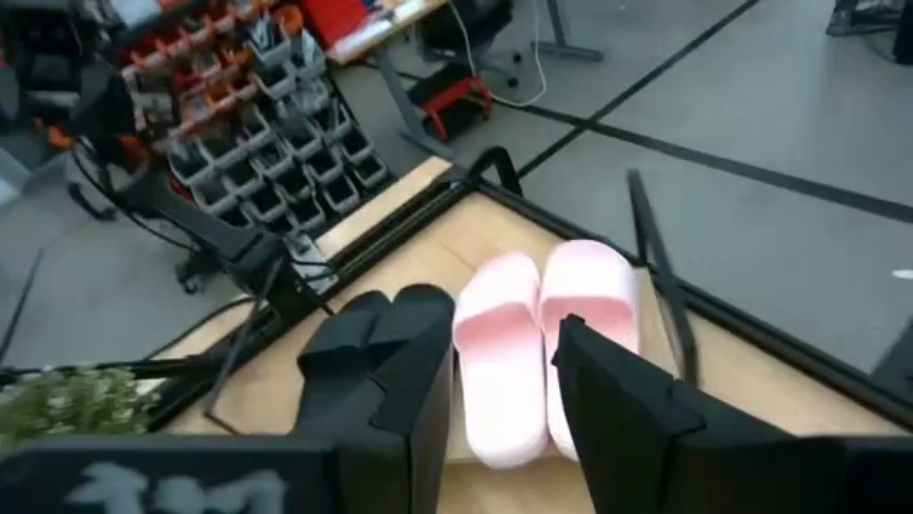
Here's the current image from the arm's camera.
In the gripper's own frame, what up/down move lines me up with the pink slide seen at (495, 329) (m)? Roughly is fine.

0.19 m down.

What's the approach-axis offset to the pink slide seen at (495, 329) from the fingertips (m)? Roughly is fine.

0.34 m.

